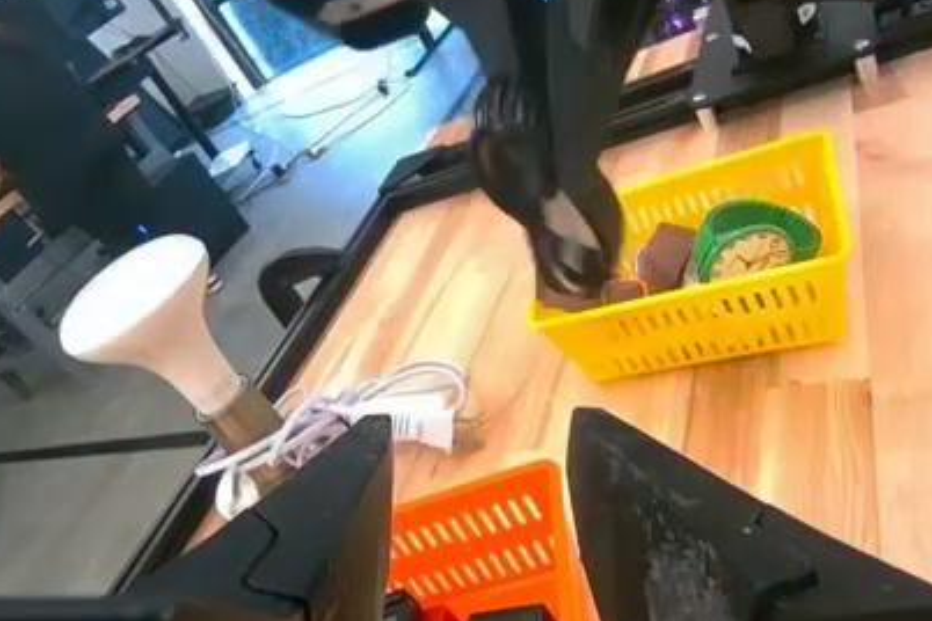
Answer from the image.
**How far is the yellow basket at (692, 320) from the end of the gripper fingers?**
27.5 cm

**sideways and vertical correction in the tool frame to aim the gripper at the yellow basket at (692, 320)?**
11.8 cm to the right; 6.9 cm down

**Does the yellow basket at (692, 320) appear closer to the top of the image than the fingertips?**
yes

